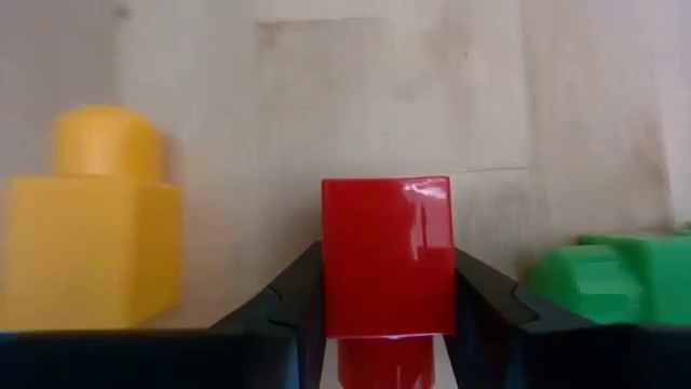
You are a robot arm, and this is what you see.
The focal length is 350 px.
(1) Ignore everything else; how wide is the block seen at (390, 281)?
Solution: 3.1 cm
